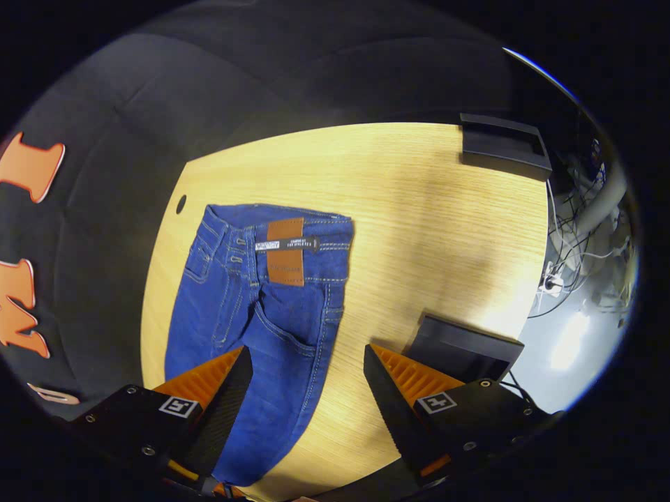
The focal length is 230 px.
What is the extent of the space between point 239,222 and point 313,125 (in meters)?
0.585

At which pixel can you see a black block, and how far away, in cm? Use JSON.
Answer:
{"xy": [460, 345], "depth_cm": 11.0}

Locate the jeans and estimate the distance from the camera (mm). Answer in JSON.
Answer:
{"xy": [265, 314], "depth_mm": 190}

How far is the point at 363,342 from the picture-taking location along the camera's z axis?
155 millimetres

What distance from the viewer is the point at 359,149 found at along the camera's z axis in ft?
0.648

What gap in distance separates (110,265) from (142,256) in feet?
0.362

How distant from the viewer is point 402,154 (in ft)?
0.569

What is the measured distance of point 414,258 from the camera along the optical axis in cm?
15.3

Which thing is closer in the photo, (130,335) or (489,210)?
(489,210)

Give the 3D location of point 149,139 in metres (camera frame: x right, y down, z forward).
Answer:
(-0.475, -0.352, 0.369)

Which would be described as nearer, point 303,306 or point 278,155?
point 303,306

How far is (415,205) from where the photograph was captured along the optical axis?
0.160 m

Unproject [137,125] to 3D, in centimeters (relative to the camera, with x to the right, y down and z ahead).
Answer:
(-48.8, -38.6, 31.1)

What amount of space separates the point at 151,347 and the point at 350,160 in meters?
0.686

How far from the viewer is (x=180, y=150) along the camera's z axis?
0.476 meters

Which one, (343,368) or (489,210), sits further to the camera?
(343,368)

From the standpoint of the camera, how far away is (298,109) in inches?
22.21

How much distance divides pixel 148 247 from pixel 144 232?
0.052 meters

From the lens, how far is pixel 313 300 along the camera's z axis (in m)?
0.154
